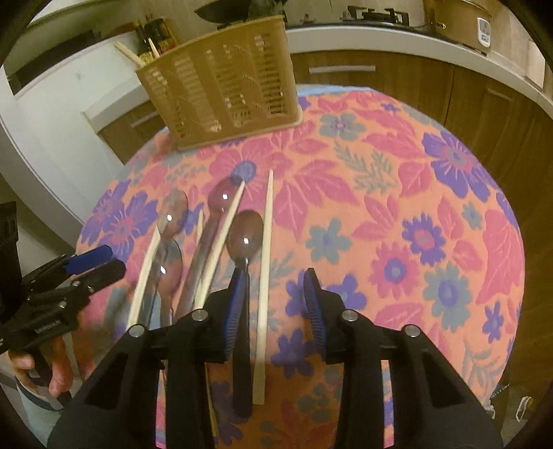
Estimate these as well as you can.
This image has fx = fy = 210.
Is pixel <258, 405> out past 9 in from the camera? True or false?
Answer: false
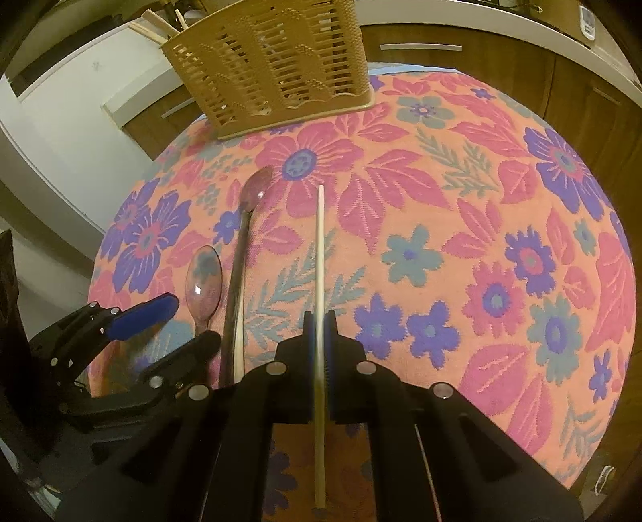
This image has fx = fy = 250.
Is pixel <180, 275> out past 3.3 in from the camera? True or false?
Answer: true
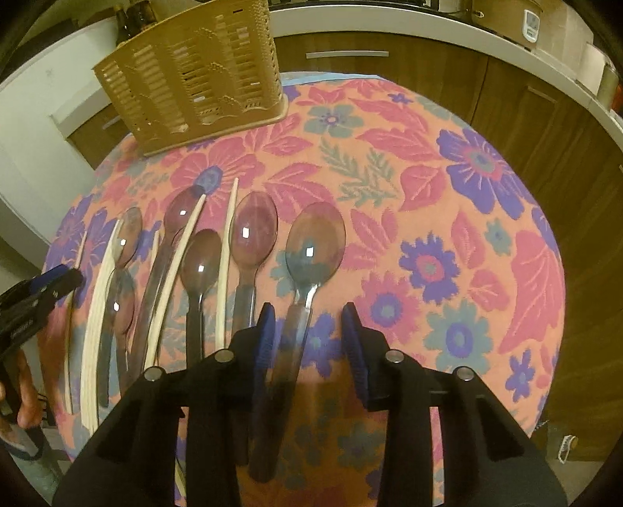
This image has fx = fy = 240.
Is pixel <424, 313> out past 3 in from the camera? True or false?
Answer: true
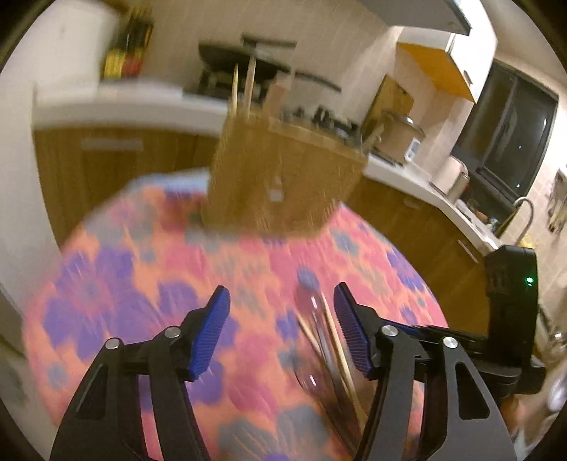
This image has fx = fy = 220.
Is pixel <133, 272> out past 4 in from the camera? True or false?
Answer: true
